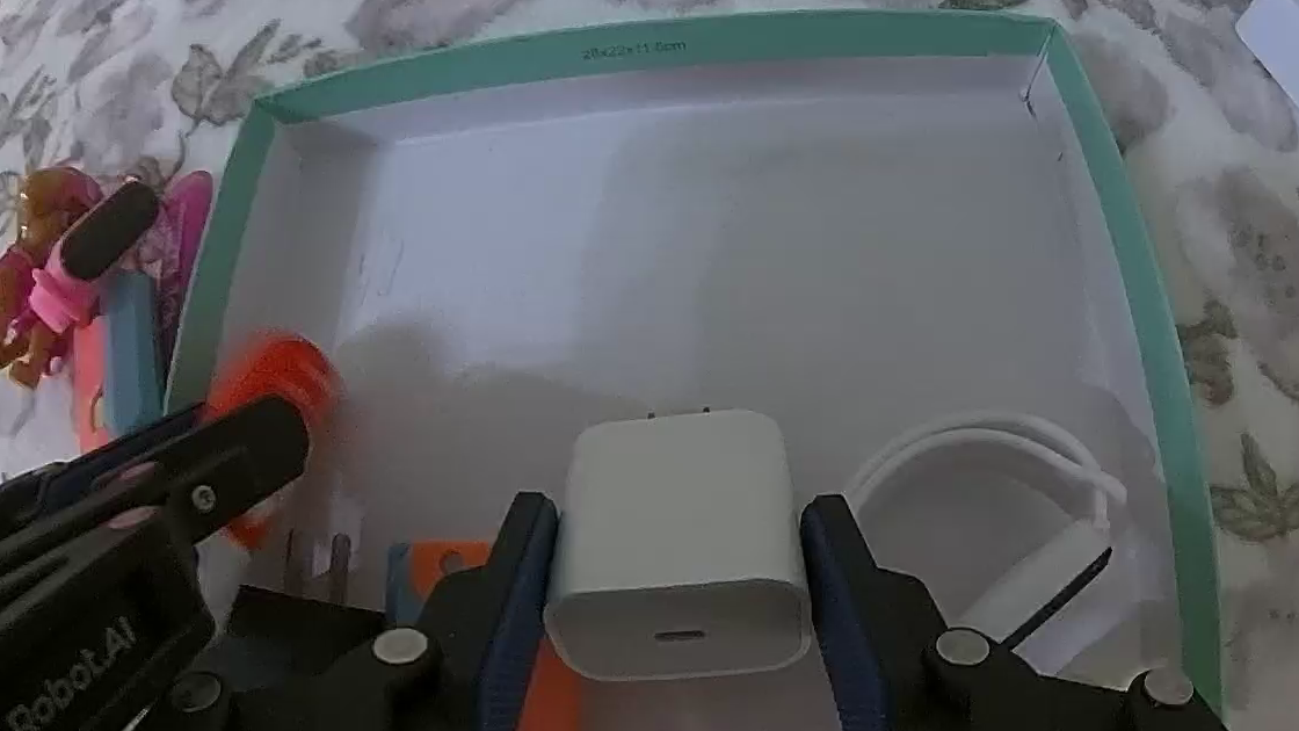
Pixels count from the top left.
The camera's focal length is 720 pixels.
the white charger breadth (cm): 4
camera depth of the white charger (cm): 10
